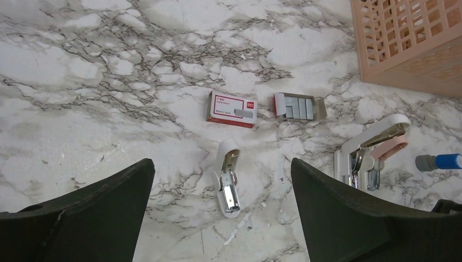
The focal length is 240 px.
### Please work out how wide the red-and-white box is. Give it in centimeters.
4.0 cm.

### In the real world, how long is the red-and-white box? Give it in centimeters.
7.0 cm.

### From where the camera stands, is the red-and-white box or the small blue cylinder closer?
The red-and-white box.

